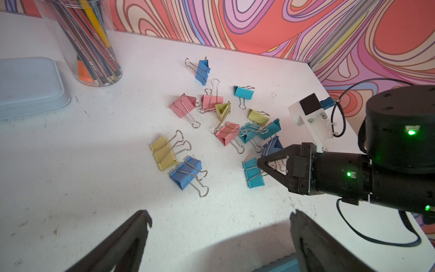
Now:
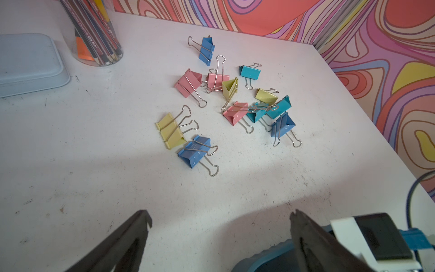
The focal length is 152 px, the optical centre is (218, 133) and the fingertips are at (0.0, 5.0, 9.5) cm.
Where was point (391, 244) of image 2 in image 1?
out of view
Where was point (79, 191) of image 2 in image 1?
[73, 213]
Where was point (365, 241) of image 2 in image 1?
out of view
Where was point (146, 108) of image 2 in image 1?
[141, 129]
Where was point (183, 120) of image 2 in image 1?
[176, 143]
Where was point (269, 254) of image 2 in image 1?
out of view
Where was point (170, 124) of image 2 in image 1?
[163, 147]
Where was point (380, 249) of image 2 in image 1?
out of view
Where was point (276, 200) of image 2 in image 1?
[262, 222]
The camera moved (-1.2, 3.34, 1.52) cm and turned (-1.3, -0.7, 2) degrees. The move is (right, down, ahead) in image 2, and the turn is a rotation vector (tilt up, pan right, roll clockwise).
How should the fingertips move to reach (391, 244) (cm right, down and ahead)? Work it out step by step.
Same point in image 1: out of view, so can't triangulate
Depth by eye ~ 12.1 cm
Right of the camera ~ 13.8 cm
Down from the camera ~ 8.3 cm
From the fingertips = (right, down, depth) - fingertips = (13.8, 8.3, 12.1) - (0.0, 5.0, 9.5) = (13.8, 3.3, 2.6) cm
Between the fingers? no
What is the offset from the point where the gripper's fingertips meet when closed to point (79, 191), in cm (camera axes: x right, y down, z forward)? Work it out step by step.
Same point in image 1: (73, 213)
Lens distortion: small, but non-square pixels can throw off triangulation
Depth by eye ~ 19.4 cm
Right of the camera ~ -17.7 cm
Down from the camera ~ 7.0 cm
From the fingertips = (right, down, depth) - fingertips = (-17.7, 7.0, 19.4) - (0.0, 5.0, 9.5) = (-17.7, 2.0, 9.9) cm
Between the fingers? no
